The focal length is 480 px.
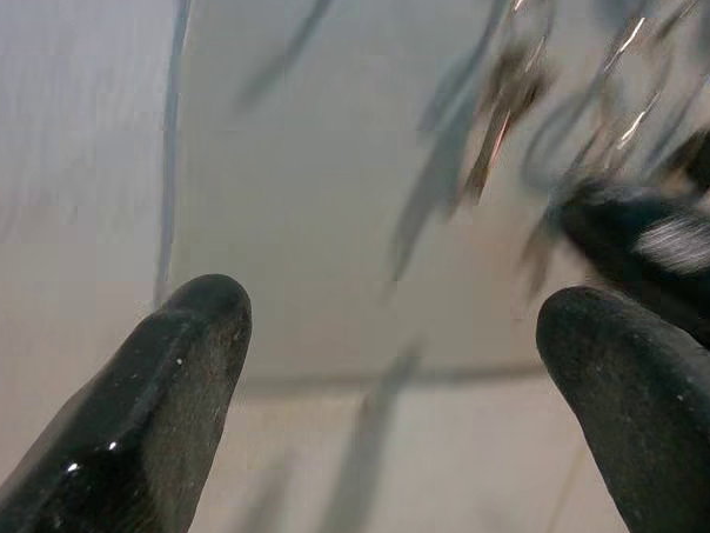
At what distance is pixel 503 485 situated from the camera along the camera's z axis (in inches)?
12.42

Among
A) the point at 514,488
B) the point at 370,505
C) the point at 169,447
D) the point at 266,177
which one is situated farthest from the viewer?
the point at 514,488

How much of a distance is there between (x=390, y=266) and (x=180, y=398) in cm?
14.8

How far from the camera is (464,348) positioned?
0.813 feet

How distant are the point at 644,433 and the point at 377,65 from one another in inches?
5.69

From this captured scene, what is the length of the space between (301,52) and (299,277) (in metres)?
0.084

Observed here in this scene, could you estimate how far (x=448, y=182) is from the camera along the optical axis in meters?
0.201

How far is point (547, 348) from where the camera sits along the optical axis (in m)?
0.099

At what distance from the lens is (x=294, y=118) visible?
0.554 feet

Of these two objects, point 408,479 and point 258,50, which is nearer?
point 258,50

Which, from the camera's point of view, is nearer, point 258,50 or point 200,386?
point 200,386

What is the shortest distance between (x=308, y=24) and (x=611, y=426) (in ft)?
0.477

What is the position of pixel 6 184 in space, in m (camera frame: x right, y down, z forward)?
(-0.110, -0.026, 0.151)

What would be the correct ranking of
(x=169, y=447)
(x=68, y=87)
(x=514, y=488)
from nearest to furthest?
(x=169, y=447) → (x=68, y=87) → (x=514, y=488)

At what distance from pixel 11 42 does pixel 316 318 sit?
138 millimetres

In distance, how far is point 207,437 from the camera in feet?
0.263

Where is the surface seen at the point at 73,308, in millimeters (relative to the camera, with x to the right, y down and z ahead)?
(-101, 15, 173)

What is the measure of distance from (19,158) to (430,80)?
142 millimetres

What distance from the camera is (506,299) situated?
24.0 cm

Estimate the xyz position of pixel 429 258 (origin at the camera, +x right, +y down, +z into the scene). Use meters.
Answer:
(0.033, -0.004, 0.214)

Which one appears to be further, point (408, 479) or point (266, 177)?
point (408, 479)

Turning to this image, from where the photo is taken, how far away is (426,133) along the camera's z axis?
7.41 inches

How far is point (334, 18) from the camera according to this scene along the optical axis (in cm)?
15.9
